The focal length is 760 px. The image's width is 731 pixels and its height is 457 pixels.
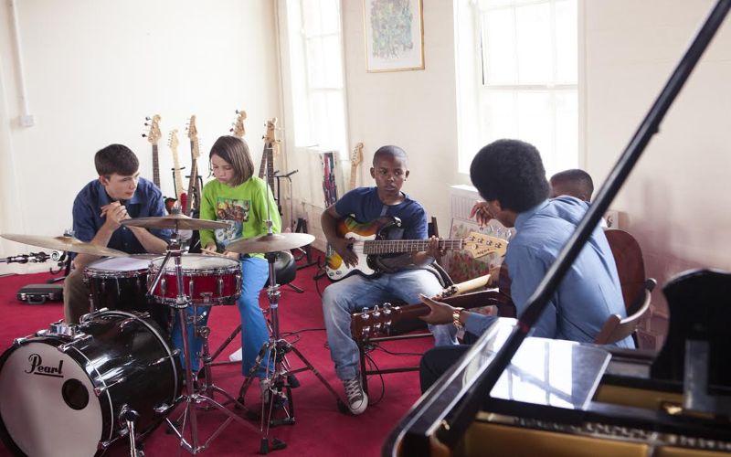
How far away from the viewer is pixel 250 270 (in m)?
3.89

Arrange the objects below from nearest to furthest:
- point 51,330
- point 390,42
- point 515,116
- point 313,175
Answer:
point 51,330, point 515,116, point 390,42, point 313,175

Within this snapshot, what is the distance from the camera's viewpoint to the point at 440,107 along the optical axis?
4.80 meters

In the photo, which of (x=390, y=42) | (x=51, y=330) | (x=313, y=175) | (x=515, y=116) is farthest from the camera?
(x=313, y=175)

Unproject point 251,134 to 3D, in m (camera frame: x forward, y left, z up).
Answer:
(7.21, 1.08, 0.89)

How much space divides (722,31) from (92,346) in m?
2.75

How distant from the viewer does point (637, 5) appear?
3285mm

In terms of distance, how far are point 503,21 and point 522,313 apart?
340 cm

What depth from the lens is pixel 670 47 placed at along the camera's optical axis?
3.15 m

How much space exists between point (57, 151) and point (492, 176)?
5133mm

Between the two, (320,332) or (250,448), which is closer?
(250,448)

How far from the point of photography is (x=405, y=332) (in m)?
3.47

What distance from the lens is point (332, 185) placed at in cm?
609

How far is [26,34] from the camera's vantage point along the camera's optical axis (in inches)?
249

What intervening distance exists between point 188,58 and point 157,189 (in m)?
3.27

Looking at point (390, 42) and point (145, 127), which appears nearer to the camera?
point (390, 42)

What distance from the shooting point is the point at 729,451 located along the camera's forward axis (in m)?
1.37

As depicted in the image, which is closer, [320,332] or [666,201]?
[666,201]

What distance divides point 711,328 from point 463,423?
506mm

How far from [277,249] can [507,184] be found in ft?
3.67

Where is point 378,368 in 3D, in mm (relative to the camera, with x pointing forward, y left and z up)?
(3959, -69, -733)

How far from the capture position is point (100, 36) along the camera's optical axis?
6.61m

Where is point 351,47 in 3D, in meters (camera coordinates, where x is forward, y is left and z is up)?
(5.87, 0.11, 1.40)
